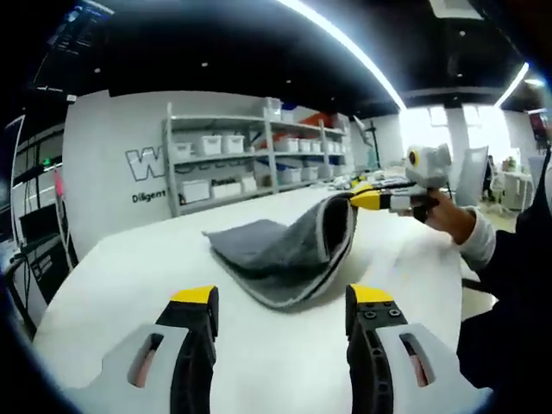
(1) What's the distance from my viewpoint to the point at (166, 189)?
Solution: 233 cm
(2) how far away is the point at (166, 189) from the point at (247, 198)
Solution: 140 cm
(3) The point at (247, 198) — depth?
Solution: 314 cm
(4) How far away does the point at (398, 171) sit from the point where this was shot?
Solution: 101 cm
